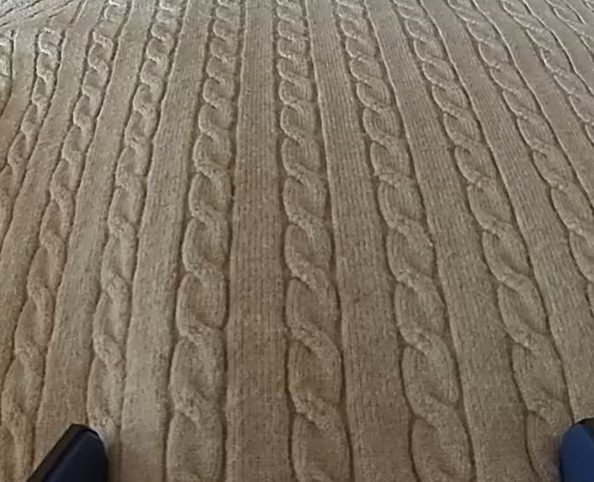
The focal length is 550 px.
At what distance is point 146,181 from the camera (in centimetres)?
16.2

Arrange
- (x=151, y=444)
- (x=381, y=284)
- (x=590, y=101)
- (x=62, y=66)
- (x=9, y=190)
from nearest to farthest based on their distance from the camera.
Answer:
(x=151, y=444), (x=381, y=284), (x=9, y=190), (x=590, y=101), (x=62, y=66)

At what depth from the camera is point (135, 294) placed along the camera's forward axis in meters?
0.135

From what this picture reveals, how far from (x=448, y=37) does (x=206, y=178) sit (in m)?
0.128

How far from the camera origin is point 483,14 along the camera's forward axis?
237mm

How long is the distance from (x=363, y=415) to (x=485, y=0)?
8.94 inches

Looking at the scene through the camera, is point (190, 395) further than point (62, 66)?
No

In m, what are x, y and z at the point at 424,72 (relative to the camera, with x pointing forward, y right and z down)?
(0.200, 0.048, -0.066)

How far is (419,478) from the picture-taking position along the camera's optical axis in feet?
0.333

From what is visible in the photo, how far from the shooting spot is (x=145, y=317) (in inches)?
5.15

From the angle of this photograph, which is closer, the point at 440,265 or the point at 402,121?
the point at 440,265

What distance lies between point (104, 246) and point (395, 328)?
0.274 feet

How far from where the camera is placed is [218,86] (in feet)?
0.634

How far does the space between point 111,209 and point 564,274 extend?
0.130 meters

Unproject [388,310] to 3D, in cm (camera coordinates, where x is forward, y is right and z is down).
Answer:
(12.9, 2.2, 1.7)

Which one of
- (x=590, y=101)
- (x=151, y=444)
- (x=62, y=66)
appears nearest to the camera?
(x=151, y=444)

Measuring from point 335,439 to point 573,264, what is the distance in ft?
0.264

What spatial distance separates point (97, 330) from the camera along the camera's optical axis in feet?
0.426

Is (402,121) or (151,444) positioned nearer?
(151,444)

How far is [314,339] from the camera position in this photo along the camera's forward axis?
0.125 meters

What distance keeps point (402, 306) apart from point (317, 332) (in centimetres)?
2.2

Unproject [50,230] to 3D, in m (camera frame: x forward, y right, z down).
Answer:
(0.152, -0.074, -0.004)

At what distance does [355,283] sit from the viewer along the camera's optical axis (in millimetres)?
135
